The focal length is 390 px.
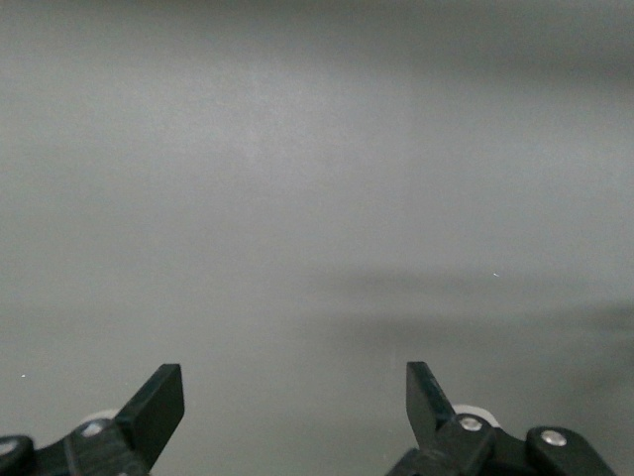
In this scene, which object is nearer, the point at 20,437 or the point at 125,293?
the point at 20,437

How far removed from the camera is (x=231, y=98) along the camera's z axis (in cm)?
51.0

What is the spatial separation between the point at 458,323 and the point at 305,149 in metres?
0.33

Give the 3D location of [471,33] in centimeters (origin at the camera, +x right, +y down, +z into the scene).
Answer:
(19.4, -26.9, 49.0)

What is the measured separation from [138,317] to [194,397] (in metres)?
0.15

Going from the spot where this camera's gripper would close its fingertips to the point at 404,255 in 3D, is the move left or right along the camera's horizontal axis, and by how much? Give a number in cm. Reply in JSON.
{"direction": "right", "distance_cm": 12.9}

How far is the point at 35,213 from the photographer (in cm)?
54.1

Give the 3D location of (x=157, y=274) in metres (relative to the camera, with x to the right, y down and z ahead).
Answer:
(-0.235, 0.046, 0.552)

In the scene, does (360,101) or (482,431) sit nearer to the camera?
(482,431)

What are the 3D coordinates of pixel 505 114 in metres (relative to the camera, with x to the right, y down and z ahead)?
(0.246, -0.169, 0.505)

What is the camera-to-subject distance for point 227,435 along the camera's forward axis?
59.2 cm

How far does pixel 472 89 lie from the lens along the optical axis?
0.50 m

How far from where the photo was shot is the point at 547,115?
19.85 inches

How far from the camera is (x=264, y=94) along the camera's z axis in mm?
508

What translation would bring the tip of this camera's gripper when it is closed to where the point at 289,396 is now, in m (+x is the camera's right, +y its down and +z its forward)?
(-0.035, 0.170, 0.413)

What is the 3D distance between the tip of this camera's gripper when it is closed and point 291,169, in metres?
0.40

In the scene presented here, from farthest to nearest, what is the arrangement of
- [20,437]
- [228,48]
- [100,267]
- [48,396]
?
[48,396], [100,267], [228,48], [20,437]

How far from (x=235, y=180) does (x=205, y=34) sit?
0.19 m

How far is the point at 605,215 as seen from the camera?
20.60 inches

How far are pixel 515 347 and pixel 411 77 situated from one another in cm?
40.8

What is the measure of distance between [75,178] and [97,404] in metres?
0.34

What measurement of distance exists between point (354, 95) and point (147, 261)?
14.54 inches

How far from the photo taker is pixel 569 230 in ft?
1.73

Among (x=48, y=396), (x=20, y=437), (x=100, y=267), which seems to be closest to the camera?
(x=20, y=437)

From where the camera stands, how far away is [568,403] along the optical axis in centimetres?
56.8

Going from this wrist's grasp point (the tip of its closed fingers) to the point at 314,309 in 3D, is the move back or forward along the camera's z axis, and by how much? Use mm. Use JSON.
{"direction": "forward", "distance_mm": 390}

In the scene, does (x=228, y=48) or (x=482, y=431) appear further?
(x=228, y=48)
